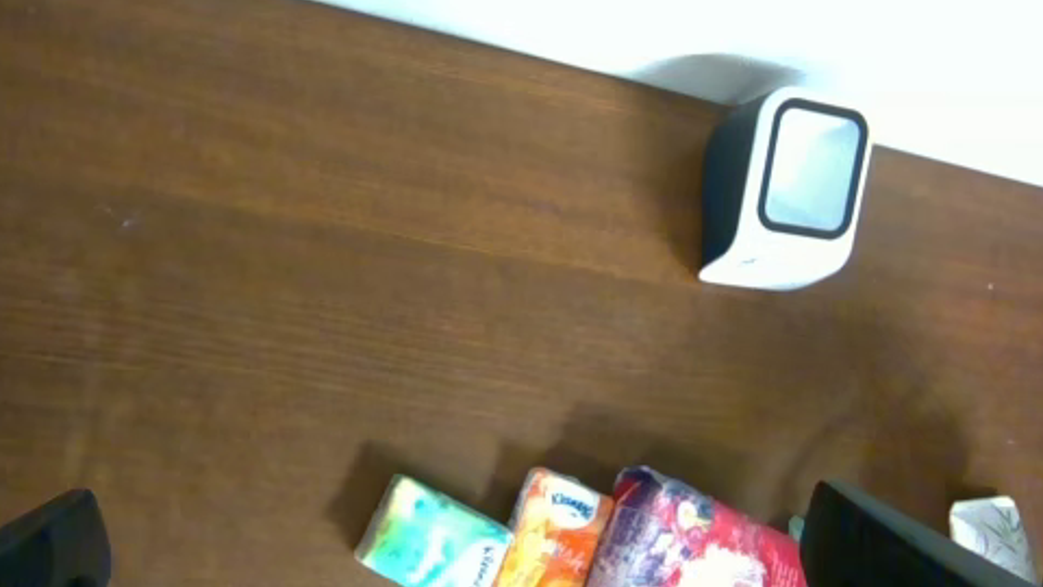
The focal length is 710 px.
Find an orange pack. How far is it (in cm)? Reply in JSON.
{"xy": [561, 511], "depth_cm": 42.2}
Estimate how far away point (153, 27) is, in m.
0.44
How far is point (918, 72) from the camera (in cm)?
47.7
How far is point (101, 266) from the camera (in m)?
0.40
